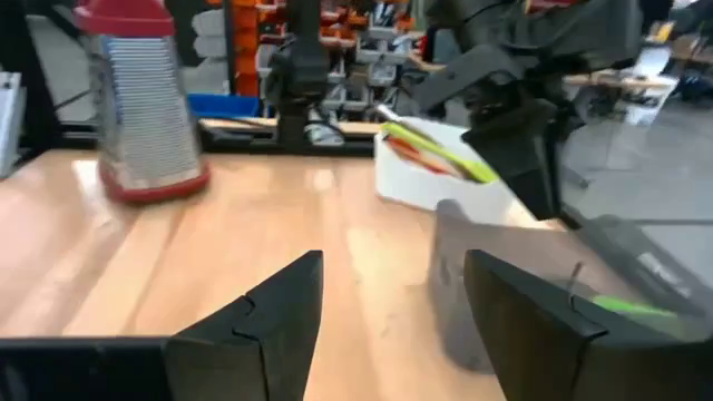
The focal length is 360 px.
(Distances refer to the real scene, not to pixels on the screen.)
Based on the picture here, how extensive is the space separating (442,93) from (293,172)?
1.190 ft

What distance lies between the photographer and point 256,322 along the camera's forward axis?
0.207ft

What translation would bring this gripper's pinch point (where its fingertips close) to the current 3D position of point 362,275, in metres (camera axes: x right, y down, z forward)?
(-0.006, 0.054, 0.254)

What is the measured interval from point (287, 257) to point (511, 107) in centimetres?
25.2

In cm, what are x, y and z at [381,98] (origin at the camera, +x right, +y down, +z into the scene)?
(14.6, -64.2, 222.6)

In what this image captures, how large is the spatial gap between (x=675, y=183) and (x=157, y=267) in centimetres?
378.4

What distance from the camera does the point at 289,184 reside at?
20.21 inches

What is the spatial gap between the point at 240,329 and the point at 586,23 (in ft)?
0.89

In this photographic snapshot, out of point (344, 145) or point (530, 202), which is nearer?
point (530, 202)

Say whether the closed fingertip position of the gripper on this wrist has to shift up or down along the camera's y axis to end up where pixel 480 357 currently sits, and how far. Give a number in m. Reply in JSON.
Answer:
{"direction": "down", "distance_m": 0.106}

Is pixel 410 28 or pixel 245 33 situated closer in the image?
pixel 410 28

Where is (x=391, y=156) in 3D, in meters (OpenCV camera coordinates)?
(0.044, -0.060, 0.470)

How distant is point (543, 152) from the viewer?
0.24 m

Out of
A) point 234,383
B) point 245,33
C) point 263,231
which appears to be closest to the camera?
point 234,383

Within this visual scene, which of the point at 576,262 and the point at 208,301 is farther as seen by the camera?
the point at 576,262

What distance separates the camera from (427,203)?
477mm

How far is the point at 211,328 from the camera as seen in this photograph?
0.201ft

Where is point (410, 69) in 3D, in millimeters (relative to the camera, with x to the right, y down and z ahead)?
(319, -809, 2191)

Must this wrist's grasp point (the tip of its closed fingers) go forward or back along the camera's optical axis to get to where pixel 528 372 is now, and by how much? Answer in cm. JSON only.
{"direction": "back", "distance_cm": 3.5}

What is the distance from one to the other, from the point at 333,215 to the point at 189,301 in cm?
19.6

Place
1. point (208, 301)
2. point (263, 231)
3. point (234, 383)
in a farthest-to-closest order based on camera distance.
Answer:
point (263, 231) → point (208, 301) → point (234, 383)

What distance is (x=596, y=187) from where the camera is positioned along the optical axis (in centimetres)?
267.6

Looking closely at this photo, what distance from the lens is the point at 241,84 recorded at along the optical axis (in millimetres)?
2451

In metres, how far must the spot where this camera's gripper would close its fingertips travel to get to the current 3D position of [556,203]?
0.19

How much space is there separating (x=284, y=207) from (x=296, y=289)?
38.9cm

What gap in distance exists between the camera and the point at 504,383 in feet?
0.28

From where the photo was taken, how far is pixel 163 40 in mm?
373
